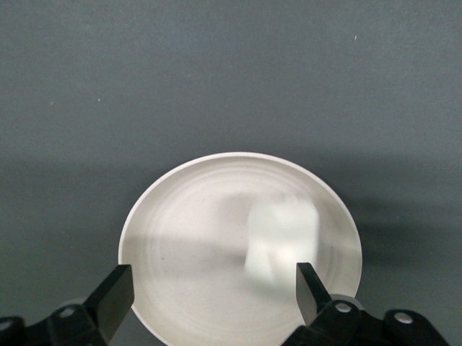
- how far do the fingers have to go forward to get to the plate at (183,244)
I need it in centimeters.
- Estimated 8.4 cm.
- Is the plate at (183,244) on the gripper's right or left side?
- I'd say left.
